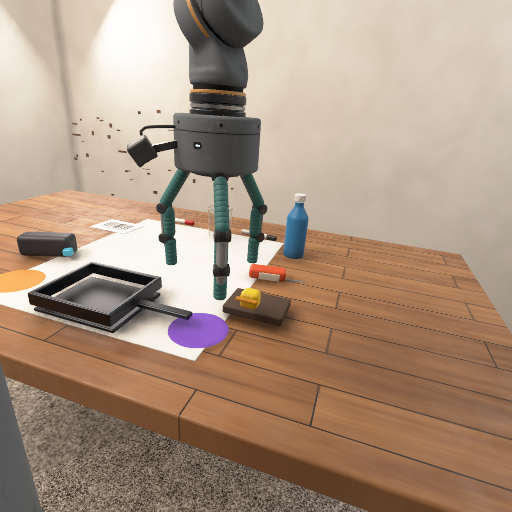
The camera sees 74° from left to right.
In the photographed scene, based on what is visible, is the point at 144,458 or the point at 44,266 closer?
the point at 44,266

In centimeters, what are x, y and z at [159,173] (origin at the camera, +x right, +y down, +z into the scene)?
(-63.0, -53.8, 220.7)

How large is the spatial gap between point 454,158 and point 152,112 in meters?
1.710

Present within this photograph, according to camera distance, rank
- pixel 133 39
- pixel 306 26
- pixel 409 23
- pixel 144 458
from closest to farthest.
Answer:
pixel 144 458 < pixel 409 23 < pixel 306 26 < pixel 133 39

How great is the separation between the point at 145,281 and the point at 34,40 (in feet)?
6.823

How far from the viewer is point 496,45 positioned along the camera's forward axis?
4.804ft

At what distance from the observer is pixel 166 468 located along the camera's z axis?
1153 mm

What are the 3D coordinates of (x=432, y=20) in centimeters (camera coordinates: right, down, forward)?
(78.4, -104.7, 150.3)

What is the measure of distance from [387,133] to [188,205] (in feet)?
4.116

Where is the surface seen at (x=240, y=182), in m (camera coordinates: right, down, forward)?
(-0.094, -0.446, 2.052)

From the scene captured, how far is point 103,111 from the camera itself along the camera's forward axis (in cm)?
217.8

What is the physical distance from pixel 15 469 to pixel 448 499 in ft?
1.496

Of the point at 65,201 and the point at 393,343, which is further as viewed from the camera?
the point at 65,201

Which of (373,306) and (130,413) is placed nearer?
(130,413)

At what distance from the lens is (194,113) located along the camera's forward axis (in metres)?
0.367

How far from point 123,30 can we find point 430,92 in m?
1.714

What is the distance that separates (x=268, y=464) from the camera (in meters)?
0.423

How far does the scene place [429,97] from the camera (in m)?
1.605

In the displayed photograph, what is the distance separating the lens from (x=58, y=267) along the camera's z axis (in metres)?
0.807

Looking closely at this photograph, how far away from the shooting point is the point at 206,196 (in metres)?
2.157

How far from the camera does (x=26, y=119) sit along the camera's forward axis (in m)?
1.995

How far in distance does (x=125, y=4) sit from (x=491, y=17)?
72.41 inches

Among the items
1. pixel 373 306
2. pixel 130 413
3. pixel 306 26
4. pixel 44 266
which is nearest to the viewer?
pixel 130 413
